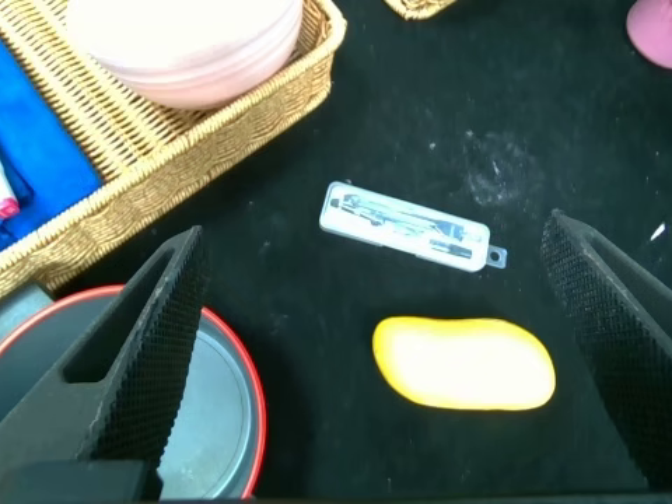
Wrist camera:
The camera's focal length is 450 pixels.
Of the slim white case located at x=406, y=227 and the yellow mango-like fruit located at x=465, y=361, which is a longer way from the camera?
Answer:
slim white case
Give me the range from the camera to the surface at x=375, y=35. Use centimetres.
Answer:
39
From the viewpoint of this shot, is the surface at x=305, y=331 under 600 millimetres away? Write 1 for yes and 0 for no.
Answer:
1
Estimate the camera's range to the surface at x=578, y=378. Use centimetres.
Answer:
33
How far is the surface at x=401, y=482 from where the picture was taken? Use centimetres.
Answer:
29
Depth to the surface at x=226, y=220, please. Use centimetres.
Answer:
32
